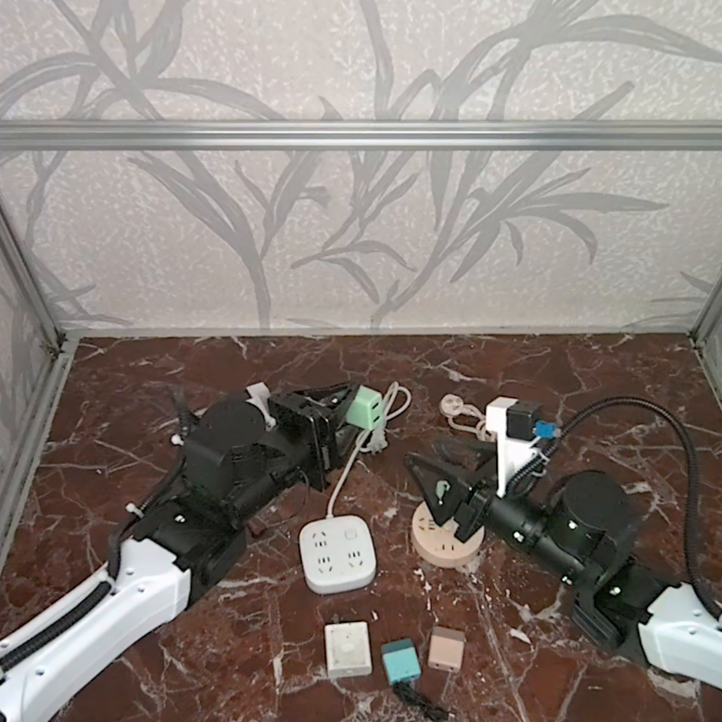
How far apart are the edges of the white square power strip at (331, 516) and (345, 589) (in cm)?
10.3
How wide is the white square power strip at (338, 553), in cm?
10.1
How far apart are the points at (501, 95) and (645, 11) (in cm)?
19.7
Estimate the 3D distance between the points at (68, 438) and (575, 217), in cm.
89.3
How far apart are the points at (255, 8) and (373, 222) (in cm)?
36.6
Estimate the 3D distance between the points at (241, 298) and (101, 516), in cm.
44.8
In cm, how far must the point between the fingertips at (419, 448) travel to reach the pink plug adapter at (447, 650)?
29.1
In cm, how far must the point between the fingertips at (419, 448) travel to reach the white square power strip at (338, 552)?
26.5
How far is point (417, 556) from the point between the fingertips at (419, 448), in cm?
27.5
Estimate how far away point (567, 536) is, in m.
0.605
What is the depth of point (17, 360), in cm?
118.3
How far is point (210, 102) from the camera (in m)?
0.952
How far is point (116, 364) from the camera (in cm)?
119.7
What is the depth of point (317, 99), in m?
0.951
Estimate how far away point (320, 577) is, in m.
0.915
